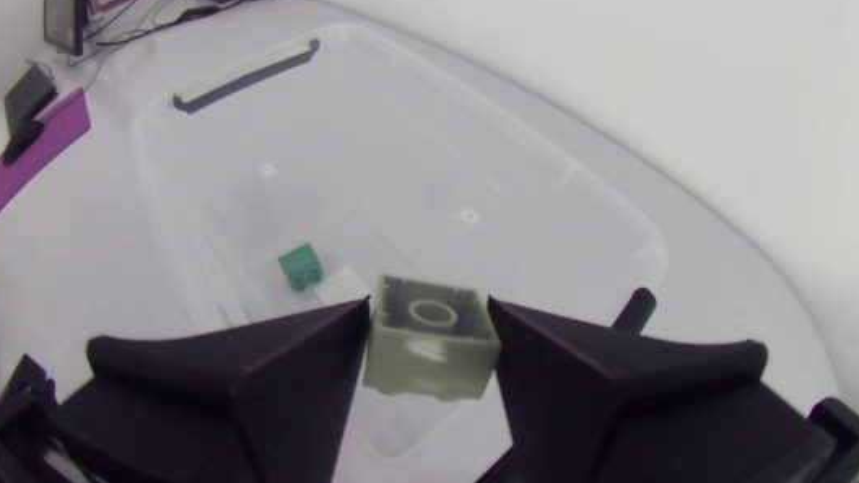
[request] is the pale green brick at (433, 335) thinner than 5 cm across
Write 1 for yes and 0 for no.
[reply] 1
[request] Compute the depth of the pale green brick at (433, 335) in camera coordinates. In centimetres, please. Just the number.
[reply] 9.8
